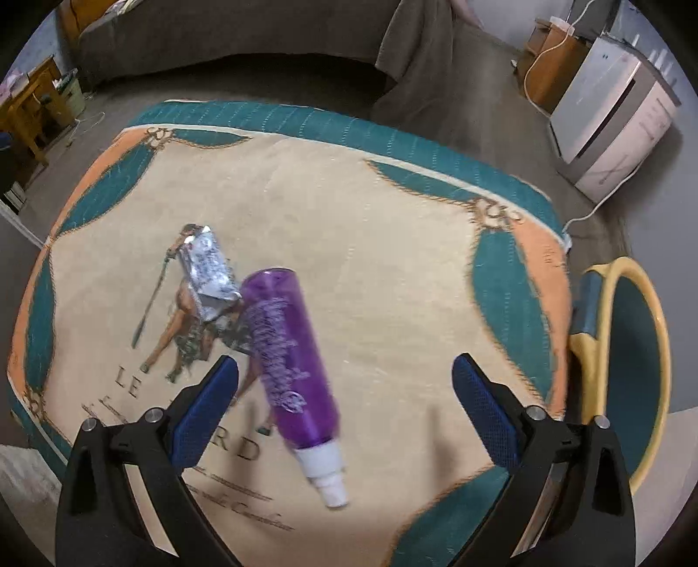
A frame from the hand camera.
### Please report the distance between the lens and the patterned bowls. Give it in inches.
This photo doesn't show any patterned bowls.

### how far apart the point at [495, 216] and the point at [346, 169]
Give it in inches.
About 4.9 in apart.

### Is the point at [360, 401] set back farther from the camera than the purple bottle? (yes/no)
yes

### In terms of depth, which comes first from the camera: the point at [279, 282] or the point at [520, 97]?
The point at [279, 282] is the nearer one.

### Find a crumpled silver wrapper and give the pixel.
[208, 272]

